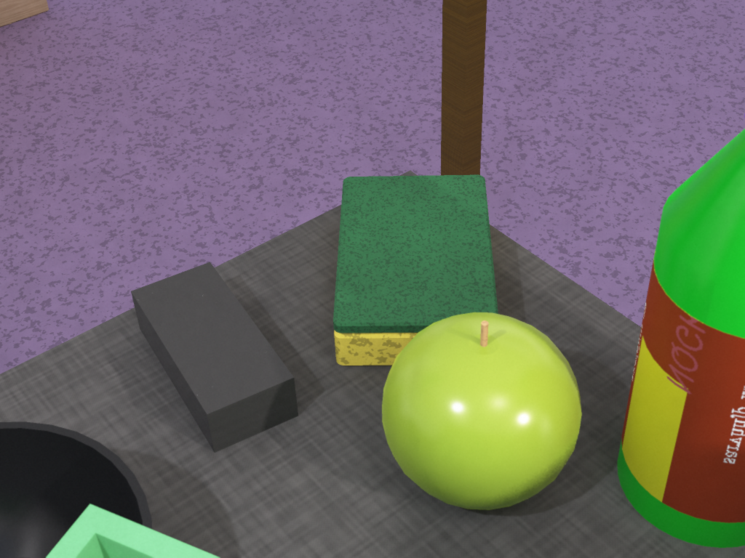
Operator: 8 in — is pixel (358, 285) closer than that to the camera? Reply YES or NO.
Robot: NO.
Operator: What's the distance to the sponge at (408, 261) from the camera position?
Robot: It's about 18.8 in away.
Operator: does pixel (420, 461) sit closer to the lens than pixel (473, 306) does
Reply YES or NO.
Robot: YES.
Operator: Does the block at (215, 356) fall at a range of less than 40 in from the camera? Reply YES or NO.
Robot: YES.
